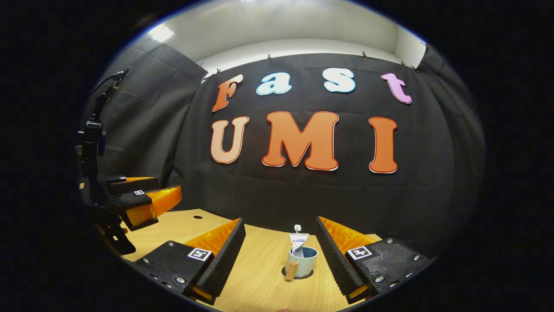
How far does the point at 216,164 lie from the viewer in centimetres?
80.8

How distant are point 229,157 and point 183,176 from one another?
0.443m

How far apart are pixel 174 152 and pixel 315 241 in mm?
1126

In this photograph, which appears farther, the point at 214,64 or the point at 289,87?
the point at 214,64

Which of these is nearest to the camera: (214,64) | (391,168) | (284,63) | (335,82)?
(391,168)

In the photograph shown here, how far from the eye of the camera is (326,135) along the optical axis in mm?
601

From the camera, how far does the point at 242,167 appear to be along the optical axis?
74.0cm

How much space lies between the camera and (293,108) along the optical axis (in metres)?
0.672

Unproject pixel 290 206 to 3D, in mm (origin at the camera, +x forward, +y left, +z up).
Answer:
(635, -55, -251)

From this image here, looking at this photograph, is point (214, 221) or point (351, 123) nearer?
point (351, 123)

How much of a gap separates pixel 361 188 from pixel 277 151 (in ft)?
1.479

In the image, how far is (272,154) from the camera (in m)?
0.682

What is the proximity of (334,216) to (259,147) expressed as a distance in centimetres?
53.6

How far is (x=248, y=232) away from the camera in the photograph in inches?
22.11

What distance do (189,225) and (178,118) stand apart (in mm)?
875

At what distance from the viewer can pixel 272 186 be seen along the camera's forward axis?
2.209 ft

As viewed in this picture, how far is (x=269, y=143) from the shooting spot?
2.265 feet

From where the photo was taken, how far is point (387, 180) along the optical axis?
1.616ft

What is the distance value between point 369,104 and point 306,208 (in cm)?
67.8

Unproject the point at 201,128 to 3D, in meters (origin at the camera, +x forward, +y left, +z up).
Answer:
(0.892, 0.582, 0.269)

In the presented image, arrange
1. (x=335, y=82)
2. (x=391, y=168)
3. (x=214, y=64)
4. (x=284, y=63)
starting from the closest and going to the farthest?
1. (x=391, y=168)
2. (x=335, y=82)
3. (x=284, y=63)
4. (x=214, y=64)

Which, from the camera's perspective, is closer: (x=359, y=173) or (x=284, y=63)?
(x=359, y=173)

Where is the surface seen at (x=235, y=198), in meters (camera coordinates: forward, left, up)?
(0.737, 0.250, -0.249)
